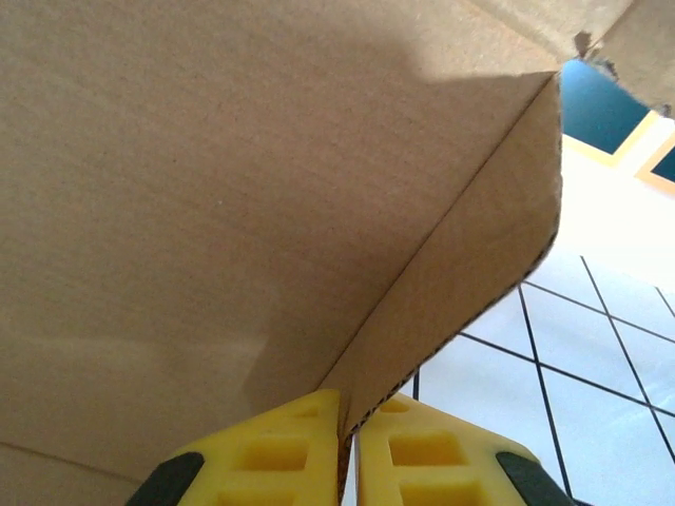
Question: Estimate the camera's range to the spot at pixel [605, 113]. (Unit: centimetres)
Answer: 38.4

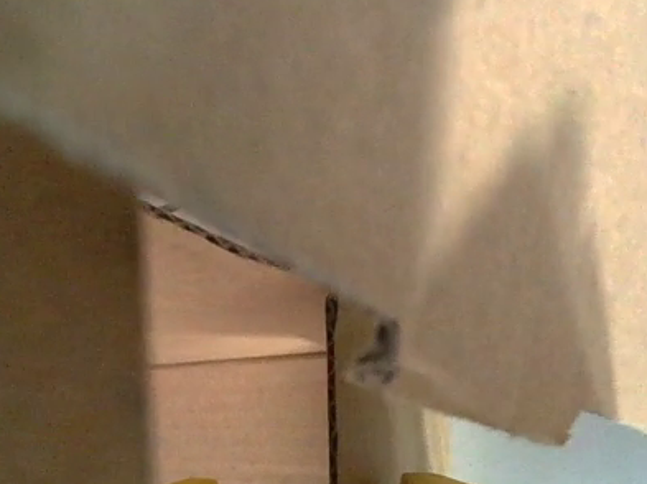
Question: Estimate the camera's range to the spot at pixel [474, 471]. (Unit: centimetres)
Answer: 12.2

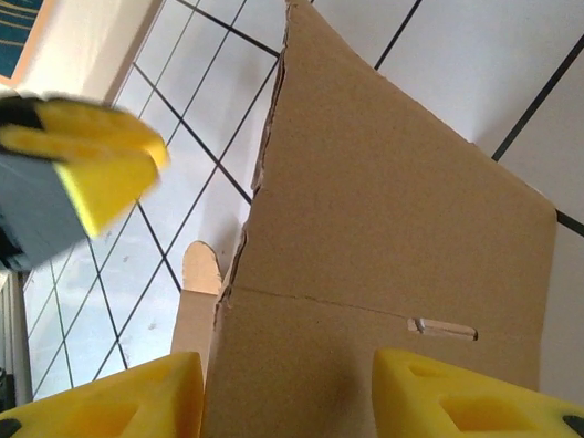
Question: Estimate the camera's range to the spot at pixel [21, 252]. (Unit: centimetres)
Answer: 19.2

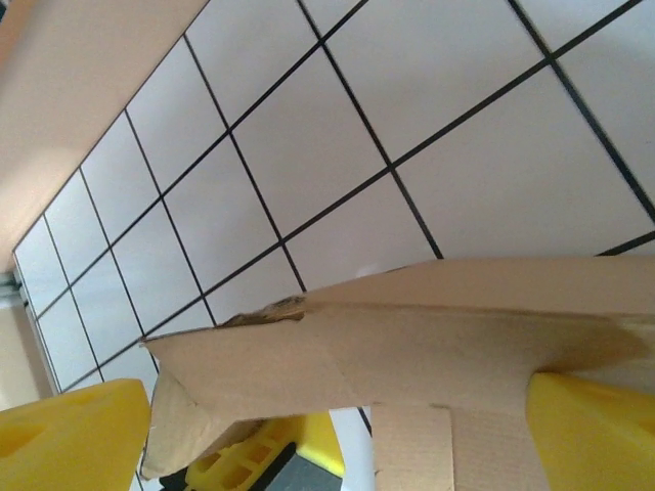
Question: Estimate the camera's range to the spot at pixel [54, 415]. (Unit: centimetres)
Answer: 7.2

